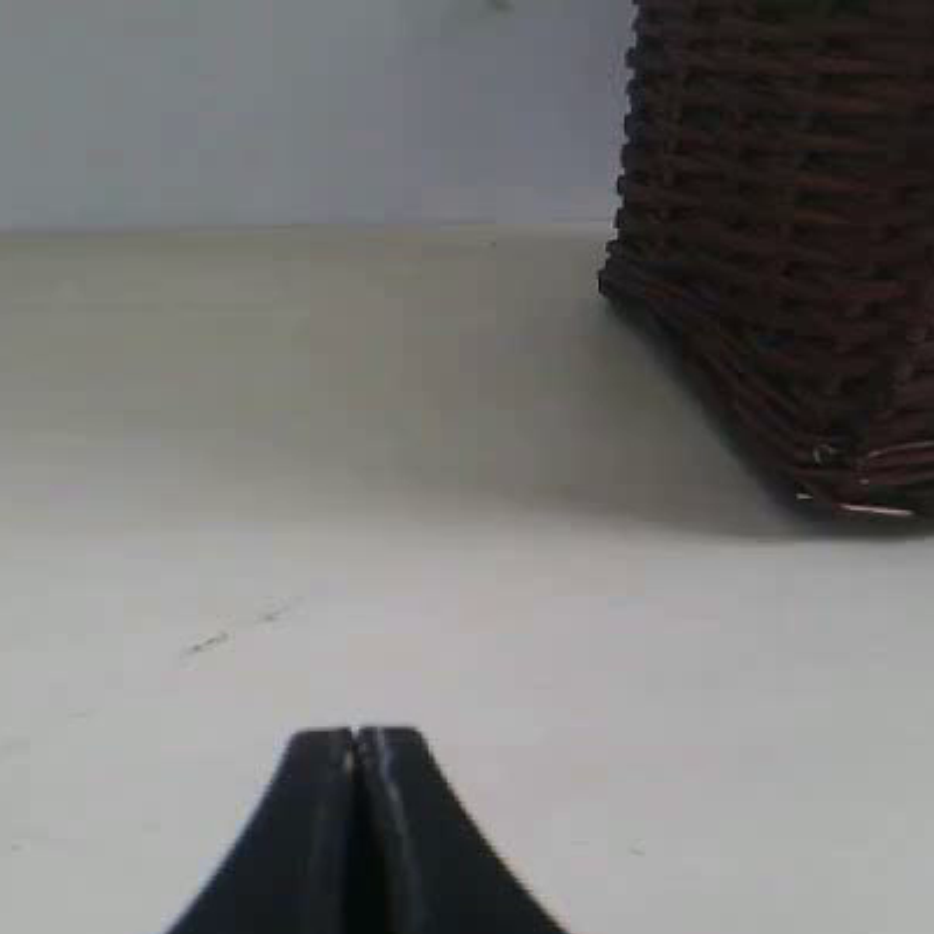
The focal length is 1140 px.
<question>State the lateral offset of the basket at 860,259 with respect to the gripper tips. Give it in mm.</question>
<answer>175 mm right</answer>
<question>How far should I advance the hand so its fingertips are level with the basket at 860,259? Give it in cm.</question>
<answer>About 30.0 cm</answer>
